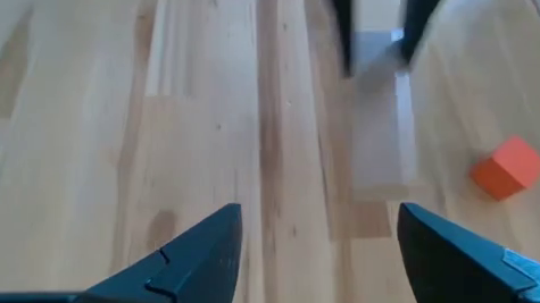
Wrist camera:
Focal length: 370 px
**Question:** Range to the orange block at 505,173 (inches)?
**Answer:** 9.7 in

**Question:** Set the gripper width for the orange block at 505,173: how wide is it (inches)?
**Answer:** 1.6 in

